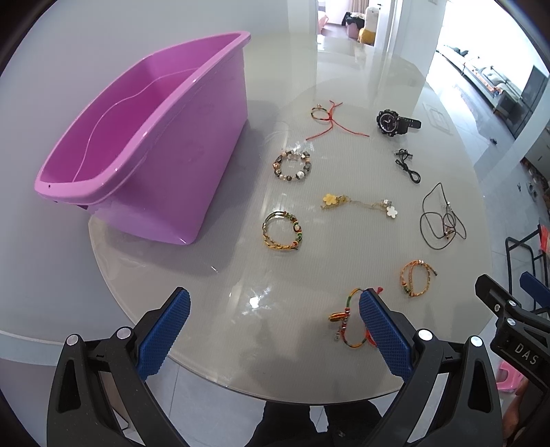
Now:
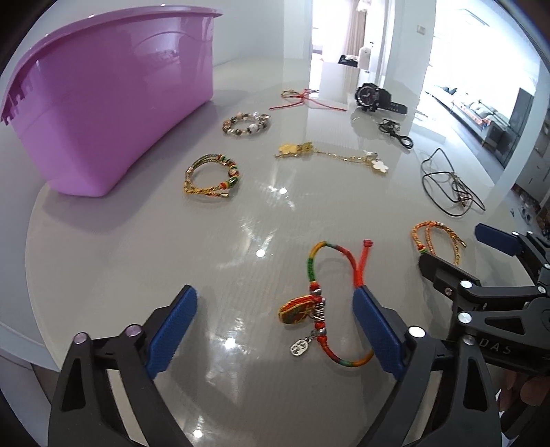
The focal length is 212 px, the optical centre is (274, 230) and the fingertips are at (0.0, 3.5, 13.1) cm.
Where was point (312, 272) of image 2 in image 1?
[348, 303]
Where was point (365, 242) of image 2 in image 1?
[379, 289]
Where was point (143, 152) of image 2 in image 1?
[210, 197]
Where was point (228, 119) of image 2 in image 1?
[276, 160]
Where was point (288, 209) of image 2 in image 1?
[333, 255]
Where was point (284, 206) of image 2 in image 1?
[331, 253]
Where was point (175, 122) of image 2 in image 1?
[227, 159]
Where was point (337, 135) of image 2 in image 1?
[362, 172]
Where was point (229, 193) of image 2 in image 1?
[298, 247]
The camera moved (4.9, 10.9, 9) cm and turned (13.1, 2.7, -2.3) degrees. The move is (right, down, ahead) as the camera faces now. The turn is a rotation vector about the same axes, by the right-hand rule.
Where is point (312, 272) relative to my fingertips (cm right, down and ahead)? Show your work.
In image 1: (348, 303)
Lens distortion: too large to triangulate
Depth: about 11.6 cm
Right of the camera = (x - centre x) * depth / focal length = (312 - 274) * 11.6 / 212 = 2.1 cm
Down from the camera = (y - centre y) * depth / focal length = (272 - 230) * 11.6 / 212 = 2.3 cm
Offset = (right, down, depth) - fingertips = (2.1, 2.3, 11.6) - (0.0, 3.5, 13.1) = (2.1, -1.2, -1.5) cm
Between the fingers? maybe
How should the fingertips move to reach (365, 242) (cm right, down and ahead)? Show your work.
In image 1: (379, 289)
Lens distortion: too large to triangulate
Depth: about 13.6 cm
Right of the camera: about 6.2 cm
Down from the camera: about 0.8 cm
Offset = (right, down, depth) - fingertips = (6.2, 0.8, 13.6) - (0.0, 3.5, 13.1) = (6.2, -2.7, 0.5) cm
Between the fingers? no
